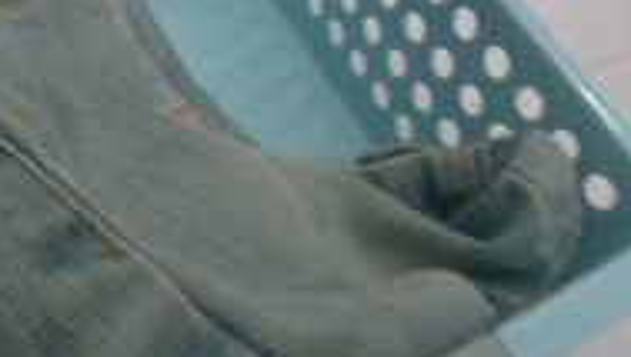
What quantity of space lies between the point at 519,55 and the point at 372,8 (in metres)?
0.06

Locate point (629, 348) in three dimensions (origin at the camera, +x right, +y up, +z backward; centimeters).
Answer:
(10.6, -5.8, -24.6)

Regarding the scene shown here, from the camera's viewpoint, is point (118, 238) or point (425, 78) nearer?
point (118, 238)

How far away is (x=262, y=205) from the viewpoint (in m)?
0.15

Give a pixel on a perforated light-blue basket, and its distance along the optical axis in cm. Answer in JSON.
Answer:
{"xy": [469, 48], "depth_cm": 21.6}

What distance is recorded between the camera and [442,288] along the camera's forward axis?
0.16 metres

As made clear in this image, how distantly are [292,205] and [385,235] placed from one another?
0.04 metres

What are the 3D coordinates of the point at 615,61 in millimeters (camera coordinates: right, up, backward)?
(128, 49, -326)

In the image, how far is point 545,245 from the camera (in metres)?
0.17

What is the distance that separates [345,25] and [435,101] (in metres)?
0.05

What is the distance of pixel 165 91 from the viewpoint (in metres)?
0.17

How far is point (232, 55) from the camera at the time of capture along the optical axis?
0.913 feet

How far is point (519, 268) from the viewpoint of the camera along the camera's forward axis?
17.5 centimetres

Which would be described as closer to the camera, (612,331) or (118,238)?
(118,238)

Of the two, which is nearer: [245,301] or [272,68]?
[245,301]

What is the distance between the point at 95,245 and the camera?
4.28 inches

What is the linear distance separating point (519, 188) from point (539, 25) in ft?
0.15

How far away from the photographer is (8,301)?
0.10 meters
